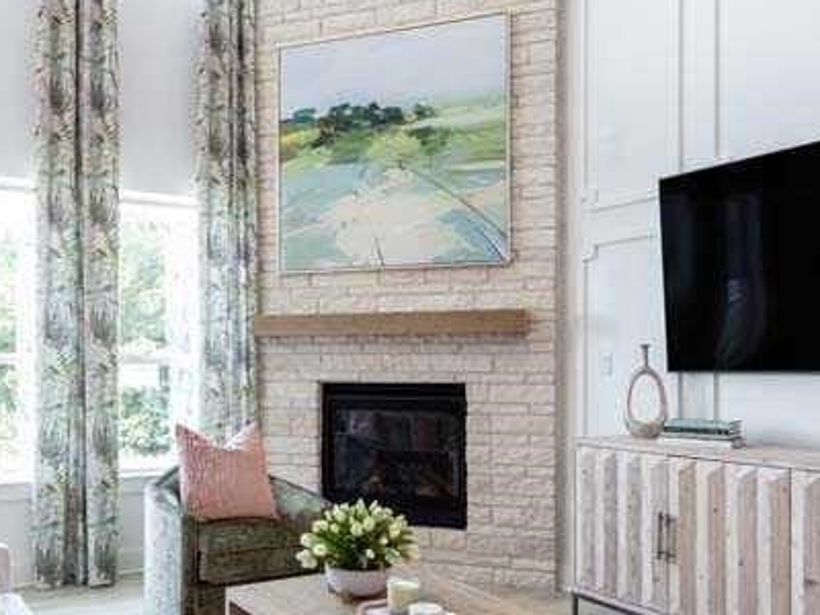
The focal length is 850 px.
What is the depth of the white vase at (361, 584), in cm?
259.6
